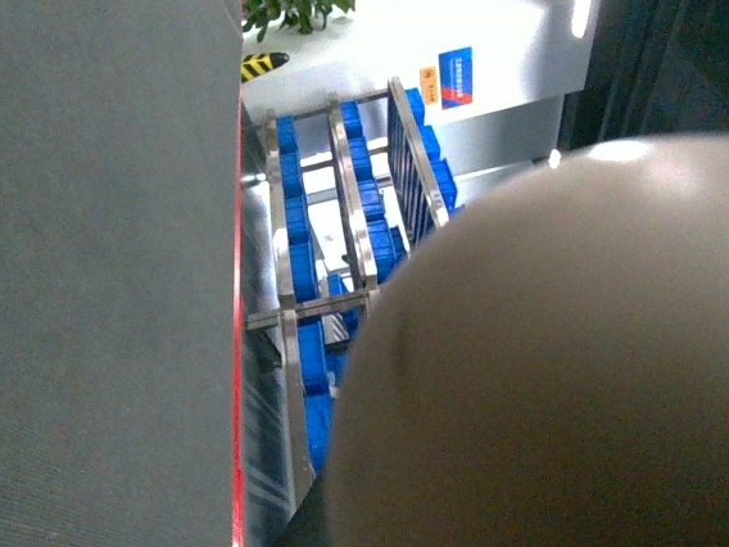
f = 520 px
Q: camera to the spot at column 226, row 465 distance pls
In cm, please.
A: Roughly 57.4 cm from the viewpoint.
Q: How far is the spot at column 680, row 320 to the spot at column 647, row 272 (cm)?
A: About 0.7 cm, straight-line.
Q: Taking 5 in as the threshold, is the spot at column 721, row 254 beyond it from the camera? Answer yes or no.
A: no
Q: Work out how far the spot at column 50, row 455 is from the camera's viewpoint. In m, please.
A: Somewhere near 0.312 m.
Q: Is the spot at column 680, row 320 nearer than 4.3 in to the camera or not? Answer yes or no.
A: yes
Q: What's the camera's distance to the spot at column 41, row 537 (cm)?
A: Its depth is about 29.0 cm.
